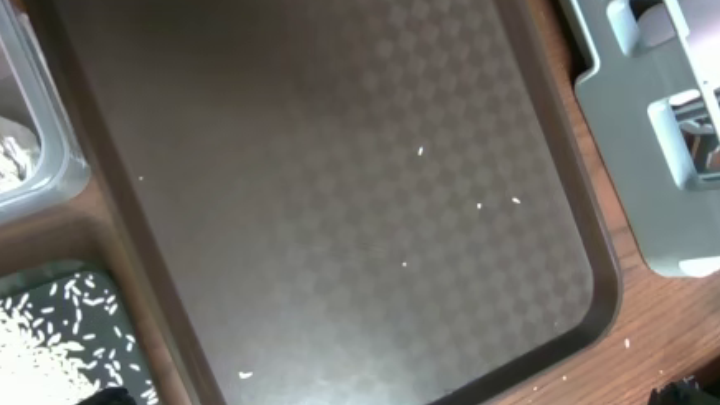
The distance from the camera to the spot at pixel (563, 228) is 38.6cm.
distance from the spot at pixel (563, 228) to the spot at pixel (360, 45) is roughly 19.5cm
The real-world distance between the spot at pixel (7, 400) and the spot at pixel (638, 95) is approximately 42.4cm.
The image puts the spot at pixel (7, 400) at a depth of 30.3cm.
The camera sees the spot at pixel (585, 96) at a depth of 39.1cm.
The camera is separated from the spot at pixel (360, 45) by 36.4cm.
